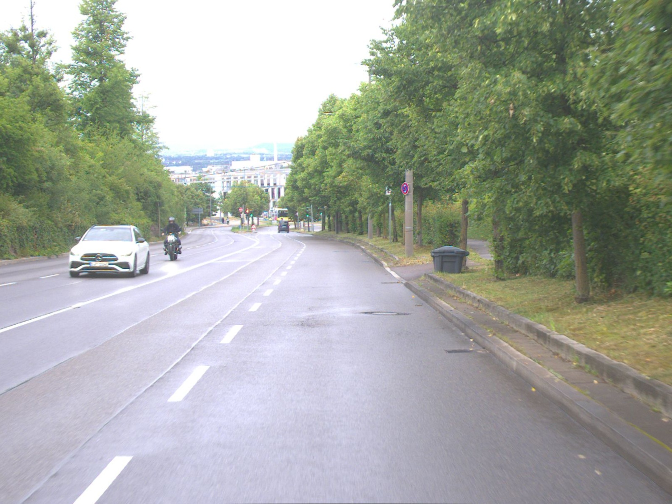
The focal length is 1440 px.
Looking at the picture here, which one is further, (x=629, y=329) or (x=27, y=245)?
(x=27, y=245)

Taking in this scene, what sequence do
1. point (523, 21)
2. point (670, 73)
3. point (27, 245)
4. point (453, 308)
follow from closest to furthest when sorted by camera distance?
point (670, 73)
point (523, 21)
point (453, 308)
point (27, 245)

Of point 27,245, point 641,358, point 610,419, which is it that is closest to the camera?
point 610,419

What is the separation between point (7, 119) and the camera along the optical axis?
183ft

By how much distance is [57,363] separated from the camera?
51.4ft

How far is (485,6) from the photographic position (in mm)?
19516

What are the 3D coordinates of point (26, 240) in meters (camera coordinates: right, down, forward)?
(-11.60, -0.43, 53.91)

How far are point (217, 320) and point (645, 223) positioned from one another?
22.3 ft

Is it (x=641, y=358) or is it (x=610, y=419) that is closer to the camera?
(x=610, y=419)

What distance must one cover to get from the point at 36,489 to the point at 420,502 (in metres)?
2.24

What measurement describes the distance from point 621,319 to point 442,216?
3701 centimetres

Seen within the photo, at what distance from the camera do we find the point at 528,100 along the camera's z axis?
17.4m

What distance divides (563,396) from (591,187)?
629 cm

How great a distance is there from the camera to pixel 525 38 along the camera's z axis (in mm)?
19197

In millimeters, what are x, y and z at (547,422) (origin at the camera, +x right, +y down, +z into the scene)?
(1663, 1330, 11303)

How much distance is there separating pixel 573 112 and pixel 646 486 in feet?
39.1

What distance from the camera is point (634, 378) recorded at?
11785 mm

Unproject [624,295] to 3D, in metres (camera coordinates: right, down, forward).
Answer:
(4.03, 0.61, 20.12)

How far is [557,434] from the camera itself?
35.9ft

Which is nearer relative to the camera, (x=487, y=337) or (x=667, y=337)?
(x=667, y=337)

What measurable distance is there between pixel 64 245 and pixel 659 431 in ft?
169

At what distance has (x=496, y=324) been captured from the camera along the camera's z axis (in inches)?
786

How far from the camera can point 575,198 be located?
1804 centimetres
